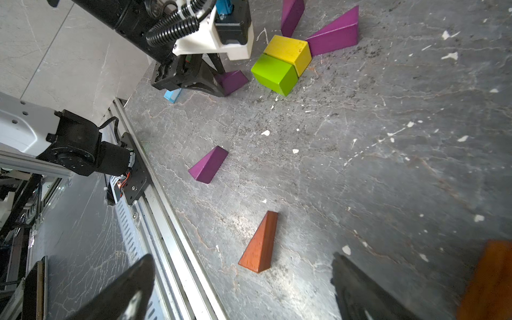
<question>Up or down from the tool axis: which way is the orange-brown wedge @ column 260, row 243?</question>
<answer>down</answer>
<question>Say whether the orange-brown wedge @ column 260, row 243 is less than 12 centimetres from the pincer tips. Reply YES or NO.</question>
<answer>YES</answer>
